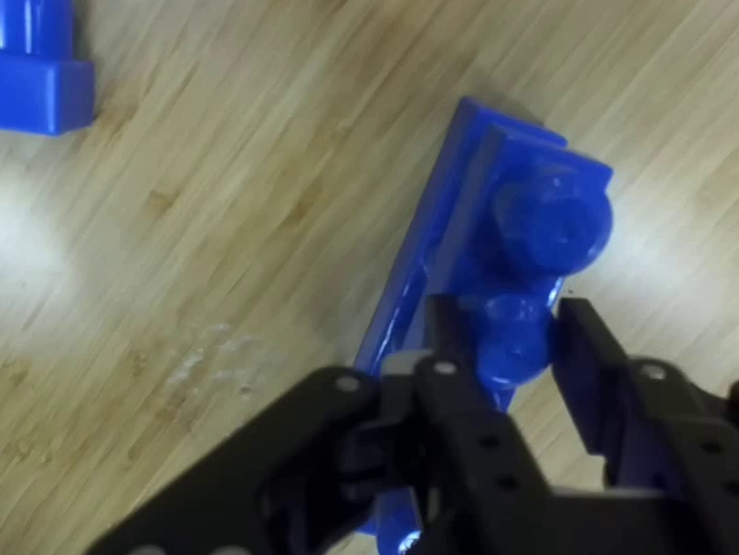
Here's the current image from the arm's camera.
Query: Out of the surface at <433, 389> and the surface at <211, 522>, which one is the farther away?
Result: the surface at <433, 389>
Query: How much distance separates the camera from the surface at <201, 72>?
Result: Maybe 198 mm.
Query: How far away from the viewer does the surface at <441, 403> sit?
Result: Around 114 mm.
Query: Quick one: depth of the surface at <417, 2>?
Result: Close to 195 mm.
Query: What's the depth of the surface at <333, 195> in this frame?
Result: Its depth is about 217 mm.
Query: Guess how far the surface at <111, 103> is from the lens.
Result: Maybe 200 mm.
